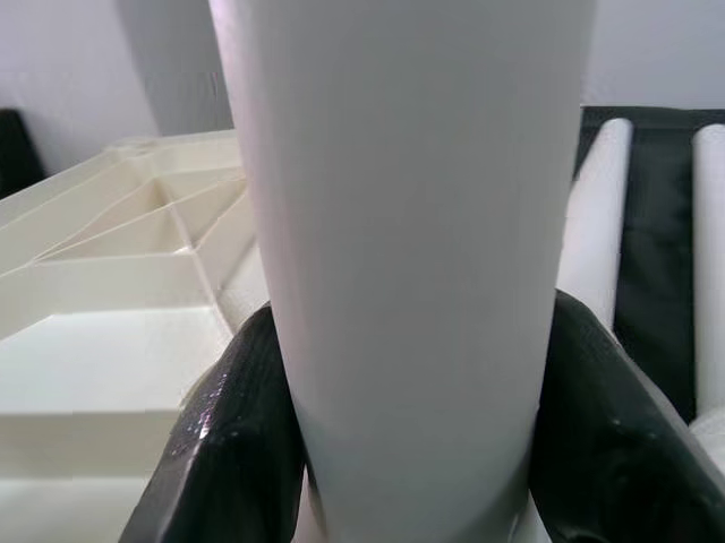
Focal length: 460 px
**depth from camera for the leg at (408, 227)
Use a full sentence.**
Looking through the camera, the leg at (408, 227) is about 5.1 cm away.

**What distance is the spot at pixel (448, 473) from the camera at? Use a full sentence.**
The range from the camera to the spot at pixel (448, 473) is 6.0 cm.

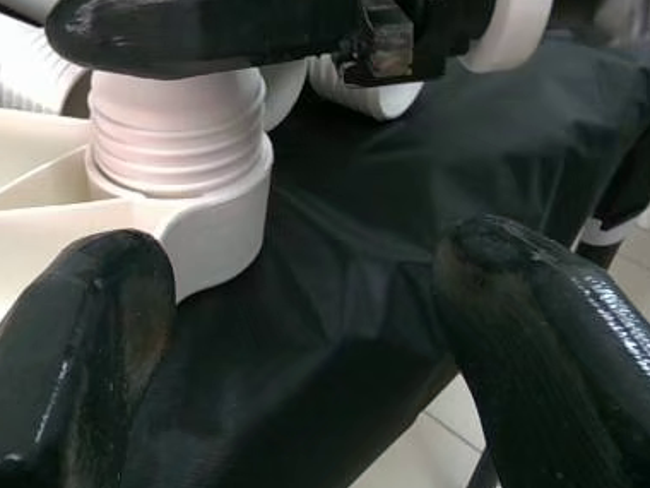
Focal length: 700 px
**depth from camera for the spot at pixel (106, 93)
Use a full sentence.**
Looking through the camera, the spot at pixel (106, 93) is about 16.7 cm away.

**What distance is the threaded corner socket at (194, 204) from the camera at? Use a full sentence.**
The range from the camera to the threaded corner socket at (194, 204) is 17.6 cm.

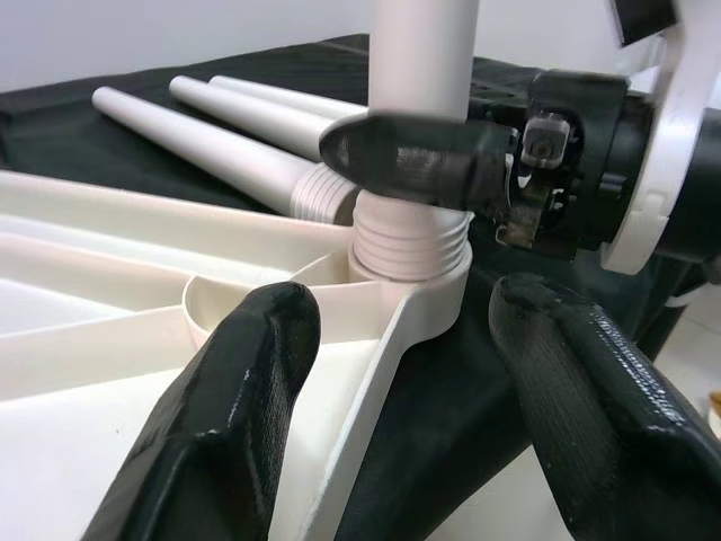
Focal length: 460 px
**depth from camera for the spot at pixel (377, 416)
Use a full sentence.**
Looking through the camera, the spot at pixel (377, 416) is about 17.9 cm away.

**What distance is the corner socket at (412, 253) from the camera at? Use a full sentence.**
The range from the camera to the corner socket at (412, 253) is 18.3 cm.

